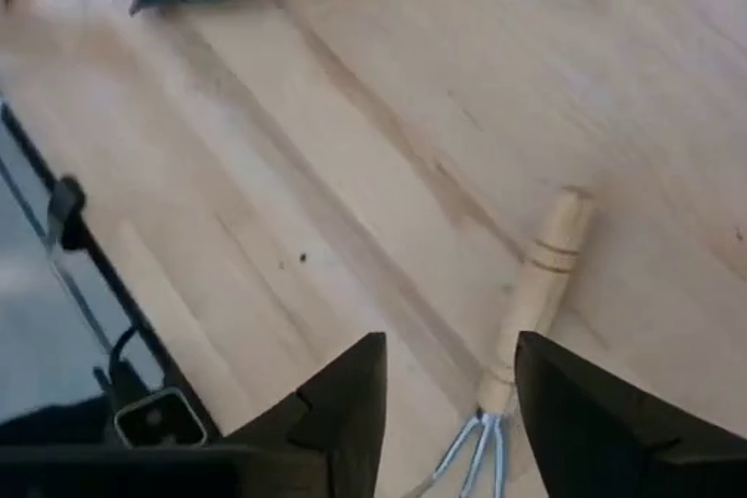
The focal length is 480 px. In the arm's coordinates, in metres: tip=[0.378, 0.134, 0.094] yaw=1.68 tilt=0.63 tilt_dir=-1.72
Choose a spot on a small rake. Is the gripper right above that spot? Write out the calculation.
Small rake: pixel (536, 281)
Where the gripper would land: (563, 280)
Gap right in the picture ≈ -0.010 m
Gap up in the picture ≈ -0.001 m
Picture right, in the arm's axes = (cos(yaw), sin(yaw)) = (cos(1.68), sin(1.68)) = (-0.109, 0.994)
Picture up, in the arm's axes = (-sin(yaw), cos(yaw)) = (-0.994, -0.109)
Move = gap right × picture right + gap up × picture up = -0.010 × (-0.109, 0.994) + (-0.001) × (-0.994, -0.109) = (0.002, -0.010) m
Target = tip + move = (0.378, 0.134) + (0.002, -0.010) = (0.380, 0.124) m
Length of the move = √(0.002² + (-0.010)²) = 0.010 m
Lined up (within 0.02 m)? 0.010 < 0.02, so yes
